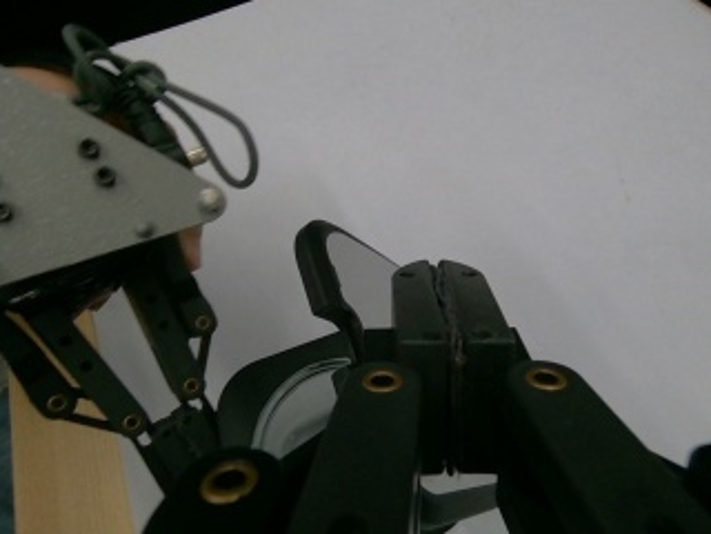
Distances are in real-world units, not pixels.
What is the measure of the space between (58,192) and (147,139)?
0.034 meters

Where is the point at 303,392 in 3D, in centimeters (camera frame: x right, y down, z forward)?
(-1.8, 4.4, 17.0)

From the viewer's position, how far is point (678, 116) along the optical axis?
0.320 meters

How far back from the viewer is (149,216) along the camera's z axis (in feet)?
0.391

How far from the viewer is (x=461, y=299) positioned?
0.296 feet

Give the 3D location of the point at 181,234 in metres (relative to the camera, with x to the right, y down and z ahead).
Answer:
(-0.060, -0.011, 0.173)

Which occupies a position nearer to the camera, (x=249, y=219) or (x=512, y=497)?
(x=512, y=497)

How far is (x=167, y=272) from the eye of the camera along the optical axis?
171 mm

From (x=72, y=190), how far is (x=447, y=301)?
0.086 meters

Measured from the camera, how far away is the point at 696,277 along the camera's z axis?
0.849ft

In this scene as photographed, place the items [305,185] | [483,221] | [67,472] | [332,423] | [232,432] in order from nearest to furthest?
[332,423], [232,432], [67,472], [483,221], [305,185]

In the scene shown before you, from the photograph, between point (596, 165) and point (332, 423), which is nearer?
point (332, 423)

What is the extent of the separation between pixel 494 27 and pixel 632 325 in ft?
0.883

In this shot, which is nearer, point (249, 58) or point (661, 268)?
point (661, 268)

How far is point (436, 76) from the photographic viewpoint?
364 millimetres

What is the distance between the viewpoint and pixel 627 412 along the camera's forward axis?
0.748 feet

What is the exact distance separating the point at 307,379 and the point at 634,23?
39.6 centimetres

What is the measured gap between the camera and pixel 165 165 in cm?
12.0

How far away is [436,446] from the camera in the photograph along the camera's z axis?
0.078 m

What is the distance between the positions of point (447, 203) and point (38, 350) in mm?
224

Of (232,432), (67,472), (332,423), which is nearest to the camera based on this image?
(332,423)

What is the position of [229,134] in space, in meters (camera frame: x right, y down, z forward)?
(-0.089, -0.095, 0.354)

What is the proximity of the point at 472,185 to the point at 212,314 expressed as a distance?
0.194m
